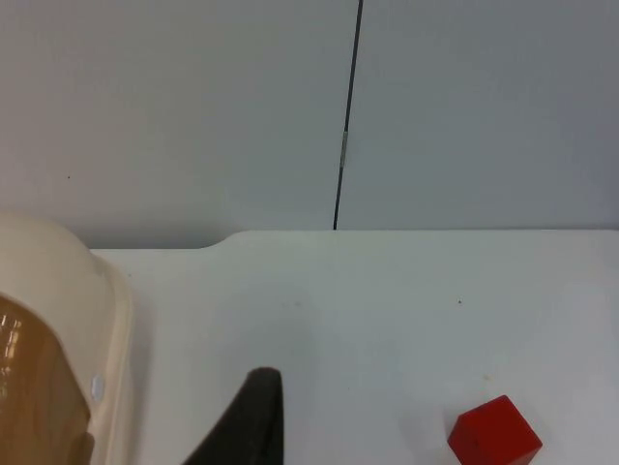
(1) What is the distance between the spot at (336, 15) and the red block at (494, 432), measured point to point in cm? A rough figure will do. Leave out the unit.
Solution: 37
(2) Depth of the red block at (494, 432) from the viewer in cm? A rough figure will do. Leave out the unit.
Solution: 48
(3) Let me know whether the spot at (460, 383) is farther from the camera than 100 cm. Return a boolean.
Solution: false
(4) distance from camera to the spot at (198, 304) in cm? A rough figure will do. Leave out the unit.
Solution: 62
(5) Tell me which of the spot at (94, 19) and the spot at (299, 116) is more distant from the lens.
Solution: spot at (299, 116)
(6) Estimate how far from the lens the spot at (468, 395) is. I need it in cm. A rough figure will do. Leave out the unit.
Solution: 56
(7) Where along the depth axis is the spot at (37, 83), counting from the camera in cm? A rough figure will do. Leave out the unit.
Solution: 54
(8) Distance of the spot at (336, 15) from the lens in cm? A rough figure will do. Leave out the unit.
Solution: 50
